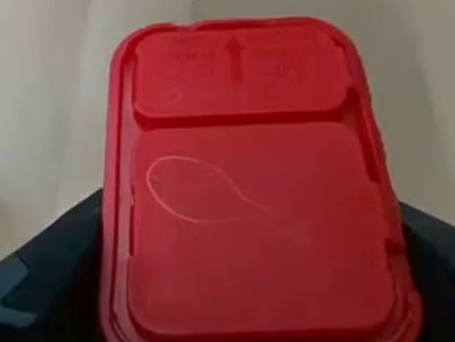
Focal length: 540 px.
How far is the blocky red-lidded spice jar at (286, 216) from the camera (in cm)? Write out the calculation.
Physical size ≈ 4.6 cm
Edge pixels: (102, 216), (400, 216)
Size in the image = 400 - 102 = 298 px
Depth = focal length × physical size / size in the image = 540 × 4.6 / 298 = 8.3 cm
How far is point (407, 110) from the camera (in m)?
0.209
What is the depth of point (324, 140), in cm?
9.0
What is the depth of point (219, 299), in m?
0.076
